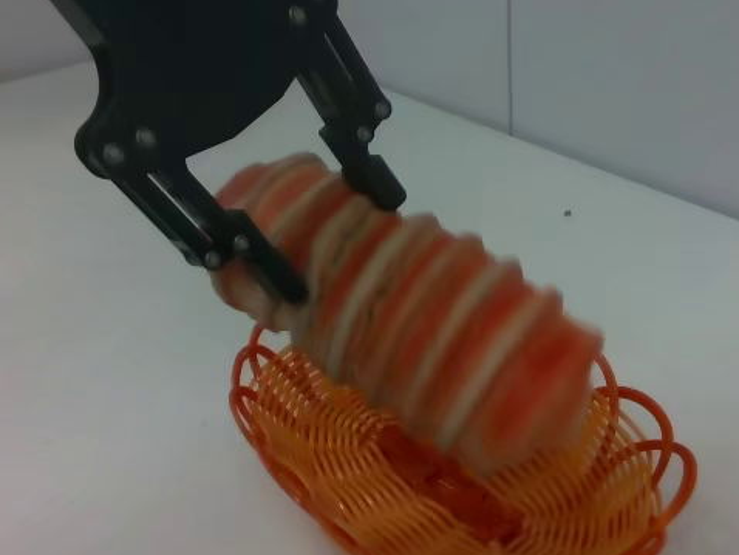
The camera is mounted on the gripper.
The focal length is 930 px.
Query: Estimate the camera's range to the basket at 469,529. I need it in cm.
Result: 33.6 centimeters
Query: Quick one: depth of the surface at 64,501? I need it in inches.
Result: 14.9 inches
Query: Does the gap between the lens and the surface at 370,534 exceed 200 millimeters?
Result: yep
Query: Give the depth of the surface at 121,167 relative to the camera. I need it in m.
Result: 0.224 meters
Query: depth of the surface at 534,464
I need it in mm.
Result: 356 millimeters
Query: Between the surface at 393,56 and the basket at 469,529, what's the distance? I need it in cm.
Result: 49.9 centimeters
